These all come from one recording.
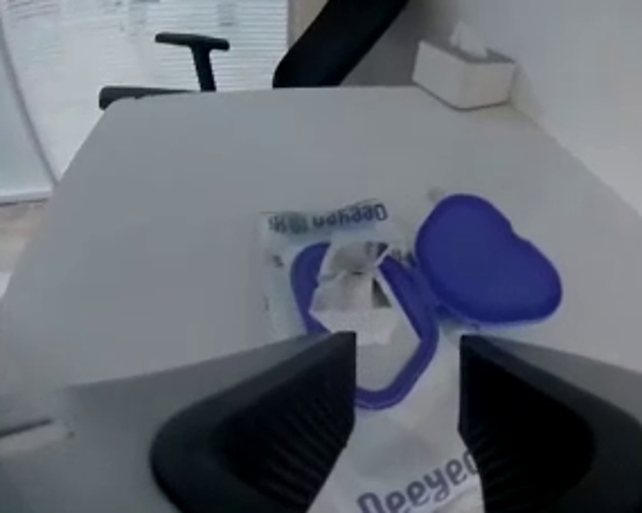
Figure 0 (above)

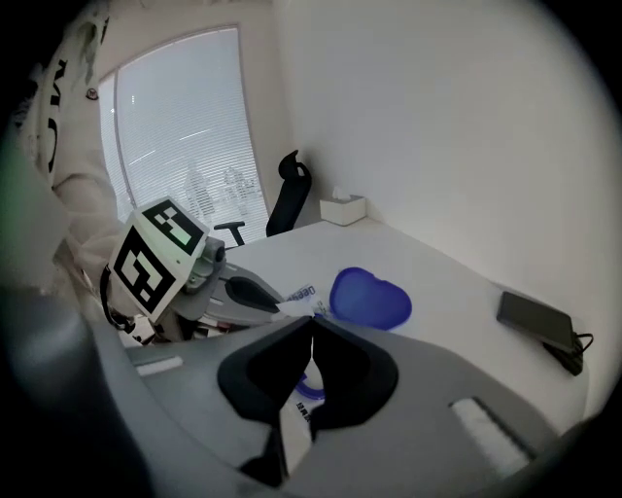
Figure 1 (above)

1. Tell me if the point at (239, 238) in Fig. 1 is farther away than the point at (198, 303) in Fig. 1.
yes
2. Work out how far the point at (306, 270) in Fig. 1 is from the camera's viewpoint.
~31.2 cm
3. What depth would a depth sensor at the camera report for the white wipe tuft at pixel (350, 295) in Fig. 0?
~19.5 cm
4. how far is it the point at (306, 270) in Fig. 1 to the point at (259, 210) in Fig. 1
~104.6 cm
